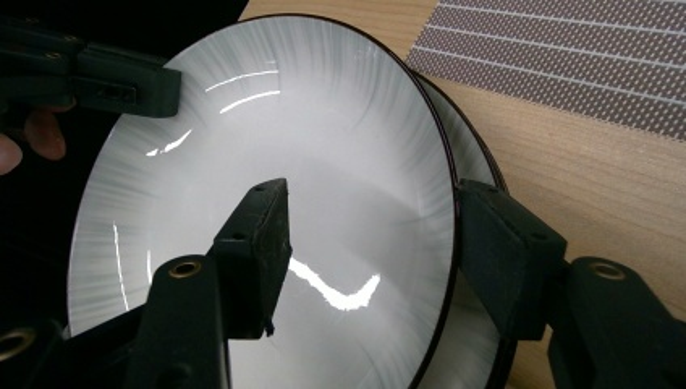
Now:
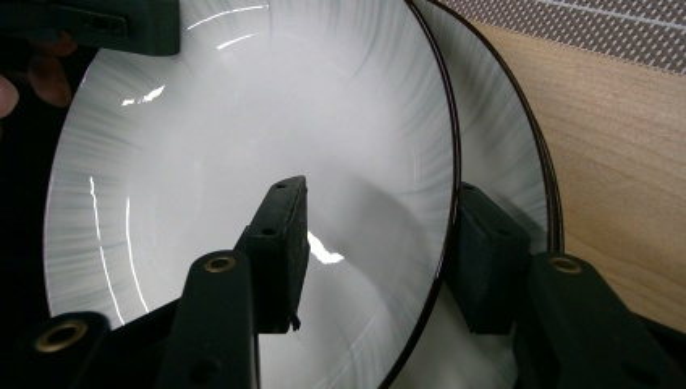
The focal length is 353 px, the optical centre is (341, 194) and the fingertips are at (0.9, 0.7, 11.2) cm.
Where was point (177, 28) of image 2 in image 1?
[177, 94]
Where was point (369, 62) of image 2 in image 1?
[370, 112]
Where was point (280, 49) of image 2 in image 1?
[290, 104]
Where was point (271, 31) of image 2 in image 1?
[280, 90]
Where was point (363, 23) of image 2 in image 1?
[363, 82]
